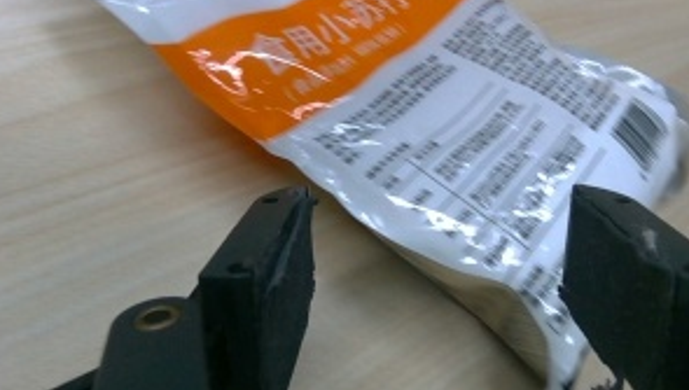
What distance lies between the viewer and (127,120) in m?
0.149

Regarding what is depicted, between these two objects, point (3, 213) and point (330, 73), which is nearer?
point (3, 213)

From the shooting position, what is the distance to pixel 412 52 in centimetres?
16.6

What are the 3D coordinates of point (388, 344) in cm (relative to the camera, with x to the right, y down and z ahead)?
(1.2, 3.9, 13.2)

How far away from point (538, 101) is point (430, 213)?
0.059 meters

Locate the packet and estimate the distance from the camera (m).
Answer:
(407, 80), 0.159 m

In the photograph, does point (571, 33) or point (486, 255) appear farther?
point (571, 33)

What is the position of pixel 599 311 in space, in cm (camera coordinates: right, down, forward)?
(4.5, 2.1, 8.5)

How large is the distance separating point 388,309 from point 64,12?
0.438 ft

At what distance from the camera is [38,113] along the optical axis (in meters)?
0.144

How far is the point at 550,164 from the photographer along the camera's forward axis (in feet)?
0.485

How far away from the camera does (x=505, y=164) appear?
14.5cm

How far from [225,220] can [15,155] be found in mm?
54

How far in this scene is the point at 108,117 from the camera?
0.486 ft

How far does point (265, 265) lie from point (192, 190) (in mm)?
75

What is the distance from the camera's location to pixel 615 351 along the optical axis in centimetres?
8.0

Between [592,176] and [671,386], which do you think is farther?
[592,176]

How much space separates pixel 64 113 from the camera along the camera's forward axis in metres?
0.146
